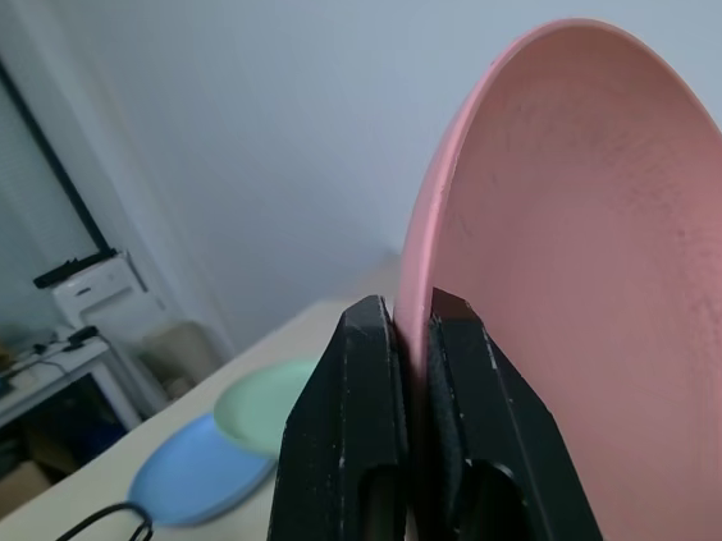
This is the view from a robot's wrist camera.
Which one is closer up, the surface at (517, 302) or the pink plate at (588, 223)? the surface at (517, 302)
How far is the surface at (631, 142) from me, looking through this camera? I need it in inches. 6.4 in
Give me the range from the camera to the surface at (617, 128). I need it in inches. 6.2 in
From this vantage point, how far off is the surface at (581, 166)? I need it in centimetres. 15.3 cm
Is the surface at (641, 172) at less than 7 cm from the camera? no
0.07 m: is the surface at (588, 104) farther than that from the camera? yes
